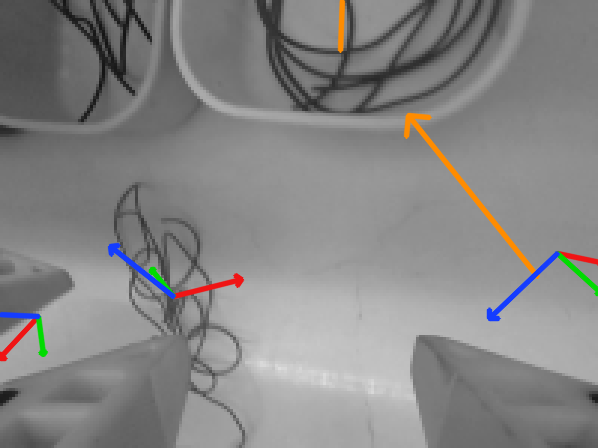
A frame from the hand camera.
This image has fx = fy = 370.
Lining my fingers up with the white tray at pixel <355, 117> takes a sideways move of 2.3 cm right.
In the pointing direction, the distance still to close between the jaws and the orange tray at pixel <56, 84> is 23.4 cm.
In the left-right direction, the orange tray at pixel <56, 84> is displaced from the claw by 19.3 cm left.
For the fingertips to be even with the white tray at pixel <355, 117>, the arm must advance 9.7 cm.
